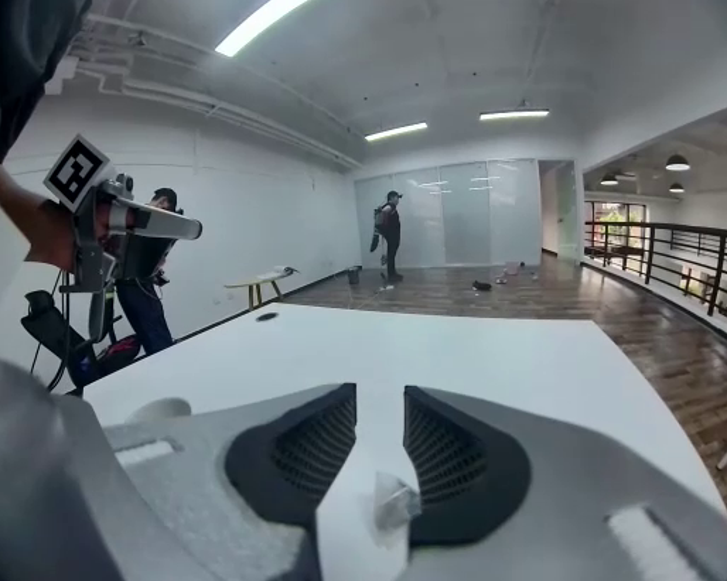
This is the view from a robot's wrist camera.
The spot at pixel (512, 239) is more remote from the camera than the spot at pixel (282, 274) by 7 feet.
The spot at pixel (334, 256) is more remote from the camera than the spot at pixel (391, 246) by 3 feet.
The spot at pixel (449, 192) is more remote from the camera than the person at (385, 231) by 2 feet.
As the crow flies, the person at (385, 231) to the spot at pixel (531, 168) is 11 feet.
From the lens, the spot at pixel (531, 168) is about 11 feet away.
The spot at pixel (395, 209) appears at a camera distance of 11 feet.
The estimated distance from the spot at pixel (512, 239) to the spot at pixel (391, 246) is 8 feet.
